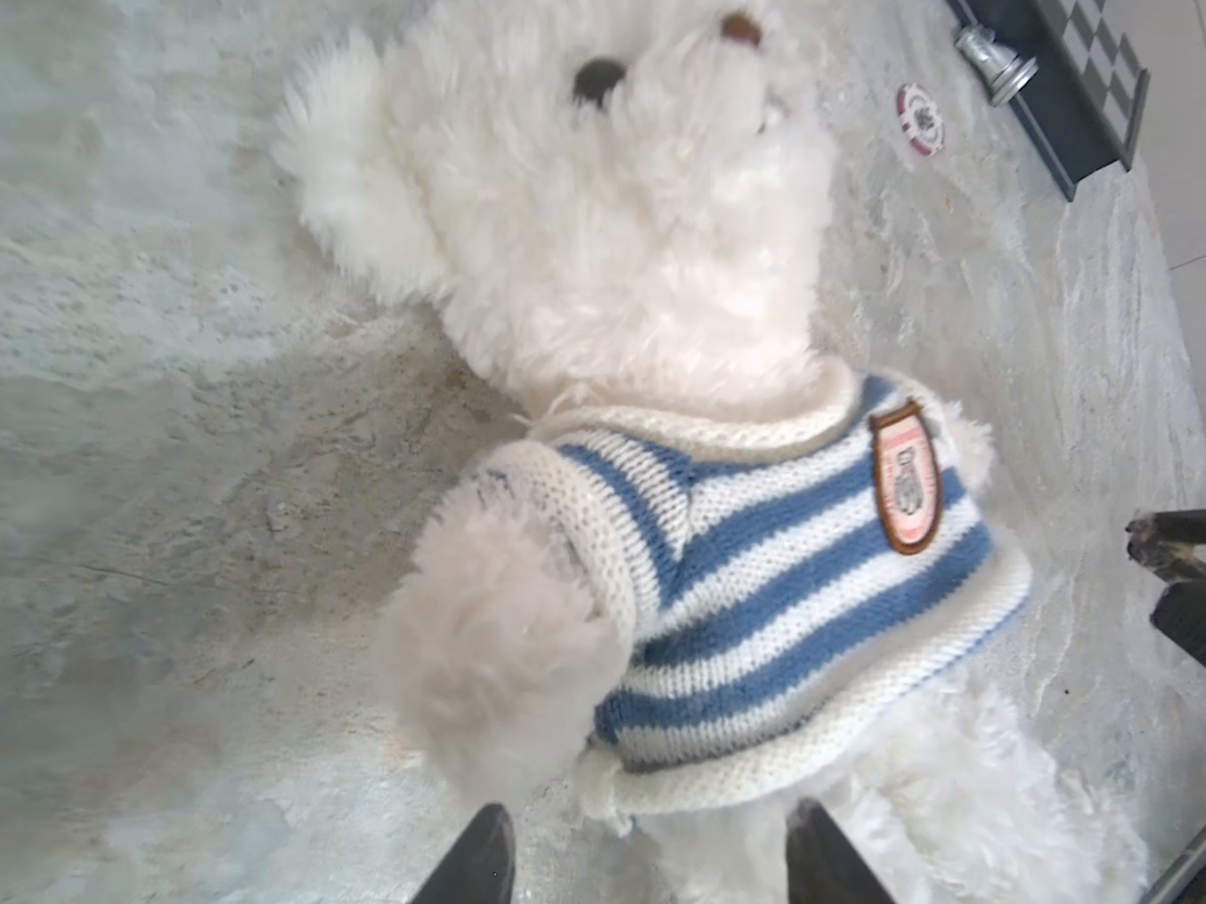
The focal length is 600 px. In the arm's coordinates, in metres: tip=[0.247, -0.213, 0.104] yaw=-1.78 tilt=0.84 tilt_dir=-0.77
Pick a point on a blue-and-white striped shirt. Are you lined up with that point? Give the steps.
Blue-and-white striped shirt: pixel (775, 551)
Going straight down, the gripper lands at: (469, 744)
Gap right in the image ≈ 0.041 m
Gap up in the image ≈ 0.046 m
Image right, in the arm's axes = (cos(yaw), sin(yaw)) = (cos(-1.78), sin(-1.78)) = (-0.208, -0.978)
Image up, in the arm's axes = (-sin(yaw), cos(yaw)) = (0.978, -0.208)
Move = gap right × image right + gap up × image up = 0.041 × (-0.208, -0.978) + 0.046 × (0.978, -0.208) = (0.036, -0.050) m
Target = tip + move = (0.247, -0.213) + (0.036, -0.050) = (0.283, -0.263) m
Length of the move = √(0.036² + (-0.050)²) = 0.062 m
Lined up (within 0.02 m)? 0.062 ≥ 0.02, so no
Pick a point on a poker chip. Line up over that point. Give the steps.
Poker chip: pixel (922, 119)
Going straight down, the gripper lands at: (469, 744)
Gap right in the image ≈ 0.245 m
Gap up in the image ≈ 0.306 m
Image right, in the arm's axes = (cos(yaw), sin(yaw)) = (cos(-1.78), sin(-1.78)) = (-0.208, -0.978)
Image up, in the arm's axes = (-sin(yaw), cos(yaw)) = (0.978, -0.208)
Move = gap right × image right + gap up × image up = 0.245 × (-0.208, -0.978) + 0.306 × (0.978, -0.208) = (0.248, -0.303) m
Target = tip + move = (0.247, -0.213) + (0.248, -0.303) = (0.495, -0.516) m
Length of the move = √(0.248² + (-0.303)²) = 0.392 m
Lined up already (within 0.02 m)? 0.392 ≥ 0.02, so no
